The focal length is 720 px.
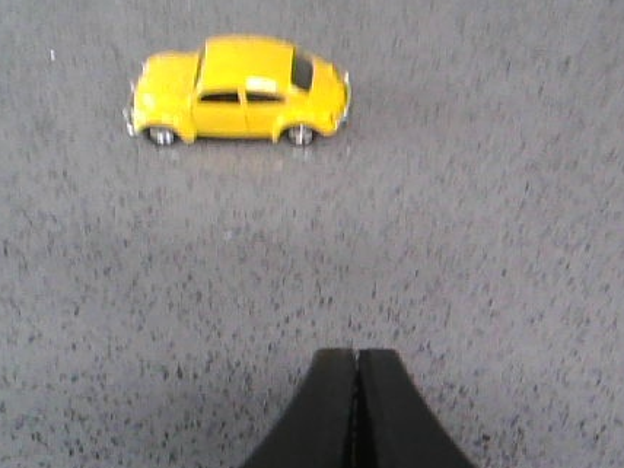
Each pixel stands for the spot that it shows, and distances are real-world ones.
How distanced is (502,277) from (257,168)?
127 millimetres

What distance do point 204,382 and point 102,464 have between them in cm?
4.7

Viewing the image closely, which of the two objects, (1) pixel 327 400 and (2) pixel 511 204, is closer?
(1) pixel 327 400

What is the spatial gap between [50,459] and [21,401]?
0.093ft

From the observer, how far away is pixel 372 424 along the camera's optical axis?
0.292ft

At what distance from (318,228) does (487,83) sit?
4.86 inches

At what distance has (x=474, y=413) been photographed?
0.908 ft

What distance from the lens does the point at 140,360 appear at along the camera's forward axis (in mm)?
299

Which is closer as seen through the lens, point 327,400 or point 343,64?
point 327,400

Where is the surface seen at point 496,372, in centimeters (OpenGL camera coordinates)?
(7.4, -5.6, -28.5)

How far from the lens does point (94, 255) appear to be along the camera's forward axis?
1.075ft

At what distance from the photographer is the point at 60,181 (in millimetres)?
351

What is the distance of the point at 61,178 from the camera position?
1.155ft

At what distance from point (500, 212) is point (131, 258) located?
16.8 centimetres

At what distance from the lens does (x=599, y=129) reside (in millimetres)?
349

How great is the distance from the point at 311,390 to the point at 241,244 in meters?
0.232

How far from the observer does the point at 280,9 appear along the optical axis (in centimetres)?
40.9

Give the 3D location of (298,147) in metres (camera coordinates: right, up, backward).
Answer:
(-0.007, 0.043, -0.355)

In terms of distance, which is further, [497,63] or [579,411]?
[497,63]

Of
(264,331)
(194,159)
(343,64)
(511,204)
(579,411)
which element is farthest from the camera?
(343,64)

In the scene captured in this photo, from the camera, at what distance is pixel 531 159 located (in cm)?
34.2

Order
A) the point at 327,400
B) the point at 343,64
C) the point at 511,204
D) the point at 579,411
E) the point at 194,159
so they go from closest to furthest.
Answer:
the point at 327,400
the point at 579,411
the point at 511,204
the point at 194,159
the point at 343,64

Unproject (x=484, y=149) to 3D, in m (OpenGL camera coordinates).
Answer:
(0.085, 0.041, -0.347)
